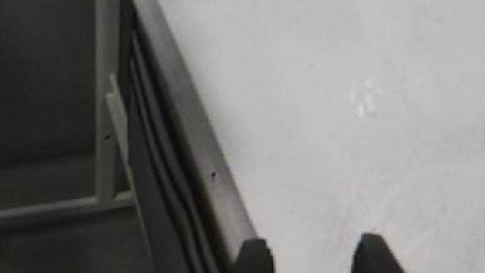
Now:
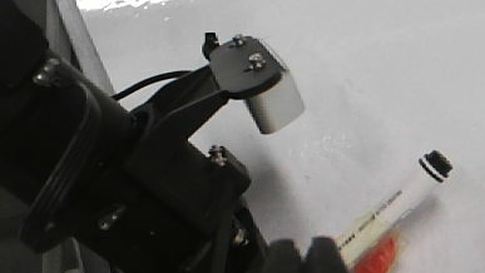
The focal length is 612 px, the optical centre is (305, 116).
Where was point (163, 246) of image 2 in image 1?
moved
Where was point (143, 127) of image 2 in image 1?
moved
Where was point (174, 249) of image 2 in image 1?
moved
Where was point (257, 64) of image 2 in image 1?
moved
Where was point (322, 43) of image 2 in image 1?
out of view
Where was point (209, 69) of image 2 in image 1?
moved
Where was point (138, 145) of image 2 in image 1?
moved
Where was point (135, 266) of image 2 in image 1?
moved
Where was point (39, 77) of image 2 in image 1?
moved
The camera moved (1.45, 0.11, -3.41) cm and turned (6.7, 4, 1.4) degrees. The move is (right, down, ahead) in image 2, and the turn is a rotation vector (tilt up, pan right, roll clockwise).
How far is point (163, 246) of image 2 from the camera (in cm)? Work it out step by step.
Same point in image 1: it moved, so can't triangulate
Depth by eye ≈ 25.7 cm
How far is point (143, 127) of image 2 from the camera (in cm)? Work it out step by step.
Same point in image 1: it moved, so can't triangulate
Depth by eye ≈ 26.0 cm
